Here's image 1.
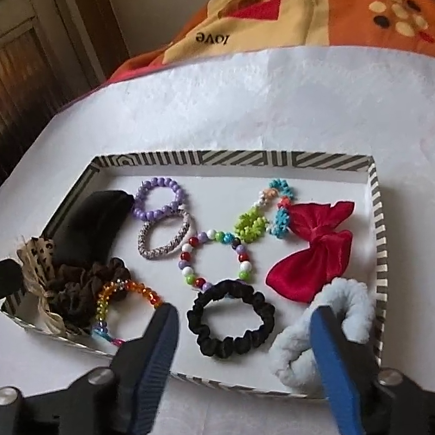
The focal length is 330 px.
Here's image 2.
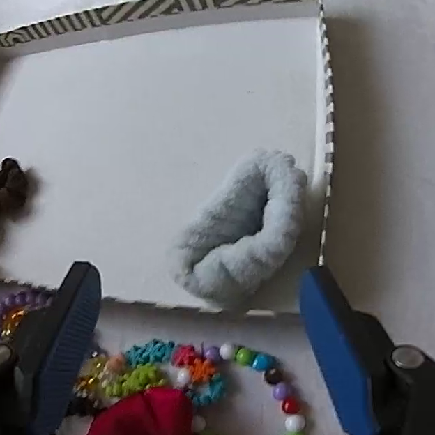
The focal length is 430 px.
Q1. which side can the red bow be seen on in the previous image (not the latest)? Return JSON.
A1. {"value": "right"}

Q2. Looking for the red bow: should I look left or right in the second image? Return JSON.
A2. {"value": "left"}

